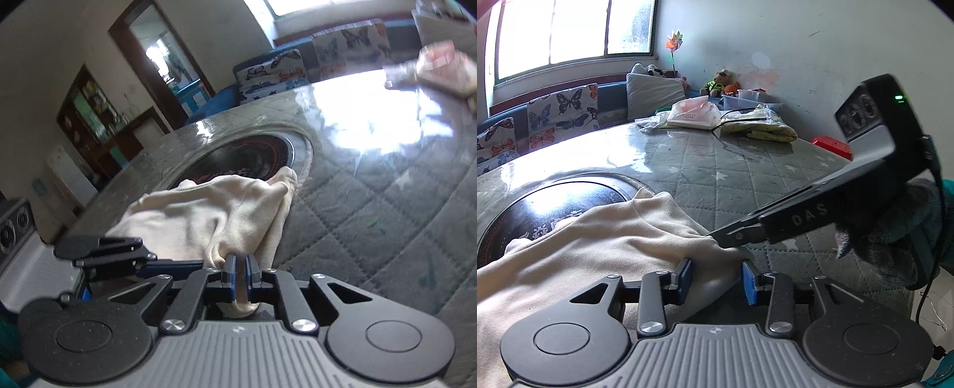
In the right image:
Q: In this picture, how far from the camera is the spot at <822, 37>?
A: 109.4cm.
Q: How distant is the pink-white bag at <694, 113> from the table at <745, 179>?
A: 27.8cm.
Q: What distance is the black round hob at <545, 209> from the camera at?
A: 22.9cm.
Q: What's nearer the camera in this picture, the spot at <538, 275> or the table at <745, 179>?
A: The spot at <538, 275>.
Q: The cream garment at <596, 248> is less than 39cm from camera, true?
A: Yes.
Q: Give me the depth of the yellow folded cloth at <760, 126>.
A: 48.7cm.
